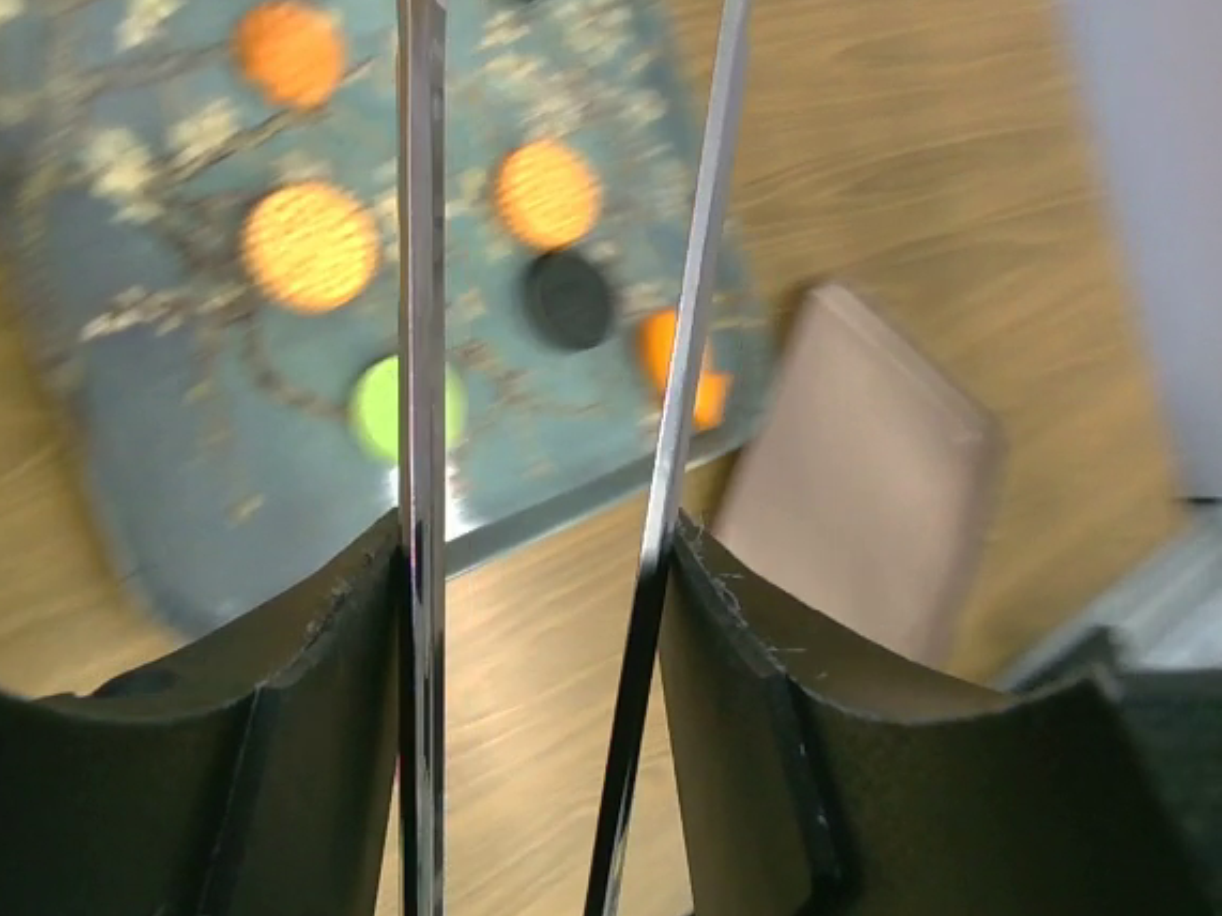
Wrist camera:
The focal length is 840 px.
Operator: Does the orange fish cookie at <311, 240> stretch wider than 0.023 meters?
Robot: yep
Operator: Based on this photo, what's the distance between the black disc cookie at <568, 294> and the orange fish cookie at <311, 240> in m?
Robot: 0.115 meters
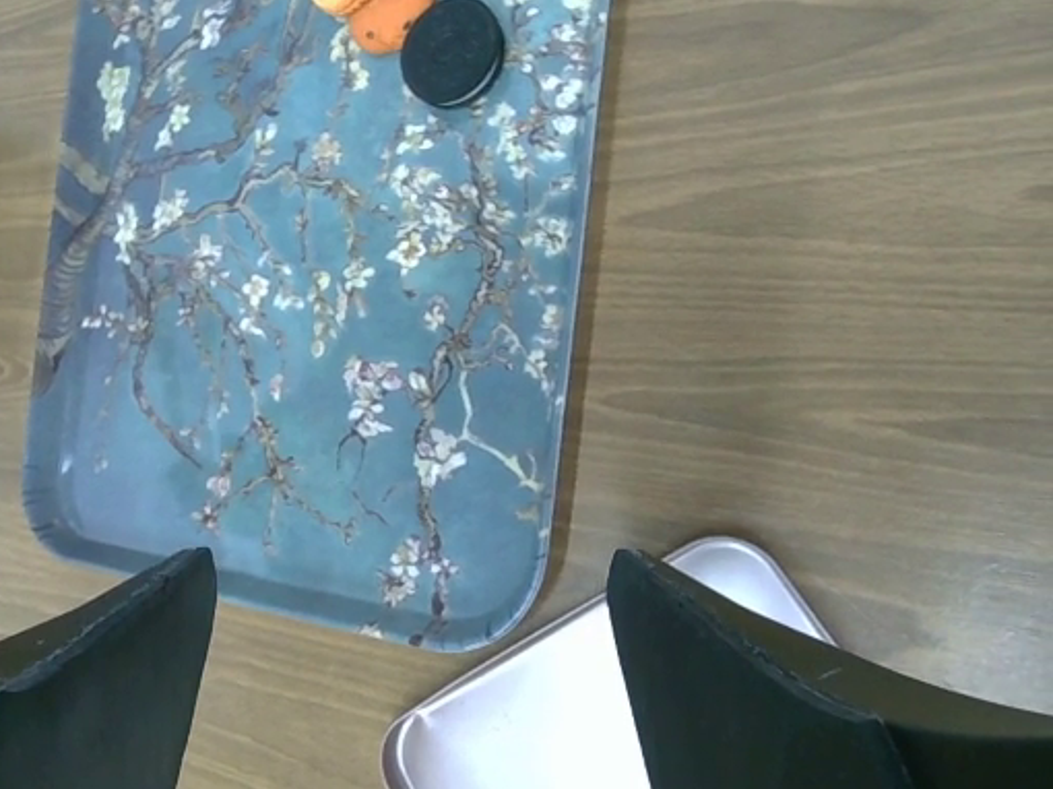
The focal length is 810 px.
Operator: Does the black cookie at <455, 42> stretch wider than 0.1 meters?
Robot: nope
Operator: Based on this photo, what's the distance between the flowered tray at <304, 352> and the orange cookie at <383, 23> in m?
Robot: 0.153 meters
